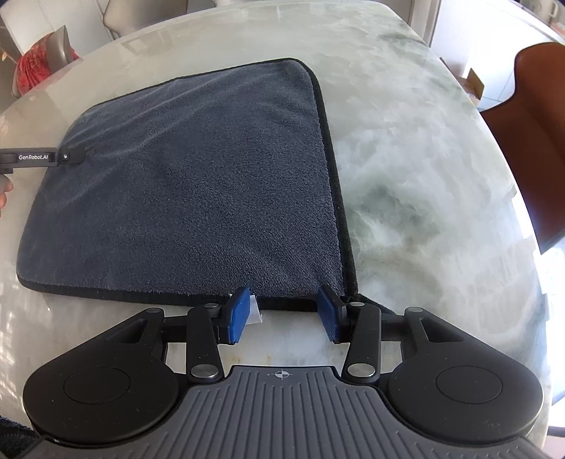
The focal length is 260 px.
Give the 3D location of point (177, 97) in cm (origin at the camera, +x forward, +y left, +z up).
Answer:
(26.5, 12.6, 15.9)

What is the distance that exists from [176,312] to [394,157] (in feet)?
0.71

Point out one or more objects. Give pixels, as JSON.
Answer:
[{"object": "small white tag", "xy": [255, 310]}, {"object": "brown chair", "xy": [529, 141]}]

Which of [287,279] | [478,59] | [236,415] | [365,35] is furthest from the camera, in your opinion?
[478,59]

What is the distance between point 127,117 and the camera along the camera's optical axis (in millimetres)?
265

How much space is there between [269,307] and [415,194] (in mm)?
146

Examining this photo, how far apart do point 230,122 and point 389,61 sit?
0.789 ft

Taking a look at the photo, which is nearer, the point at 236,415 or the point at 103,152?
the point at 236,415

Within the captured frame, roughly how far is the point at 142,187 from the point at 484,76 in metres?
1.79

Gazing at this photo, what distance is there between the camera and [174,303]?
0.558ft

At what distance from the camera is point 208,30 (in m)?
0.38

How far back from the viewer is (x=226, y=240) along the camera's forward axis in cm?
18.4

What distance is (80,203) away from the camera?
0.702 ft

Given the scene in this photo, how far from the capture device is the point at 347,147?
0.726 ft

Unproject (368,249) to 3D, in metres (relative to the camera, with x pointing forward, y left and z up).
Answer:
(0.181, -0.060, -0.012)

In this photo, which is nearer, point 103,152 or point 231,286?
point 231,286

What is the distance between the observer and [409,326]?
7.7 centimetres

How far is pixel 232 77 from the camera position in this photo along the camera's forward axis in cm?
27.2
